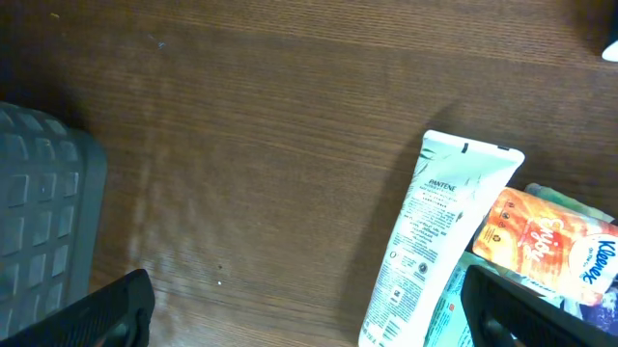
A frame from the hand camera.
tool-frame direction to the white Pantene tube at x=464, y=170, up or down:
down
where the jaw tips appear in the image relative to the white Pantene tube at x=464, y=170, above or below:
below
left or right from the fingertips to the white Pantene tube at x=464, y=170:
right
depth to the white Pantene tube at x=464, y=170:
0.230 m
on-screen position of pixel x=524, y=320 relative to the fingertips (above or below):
below
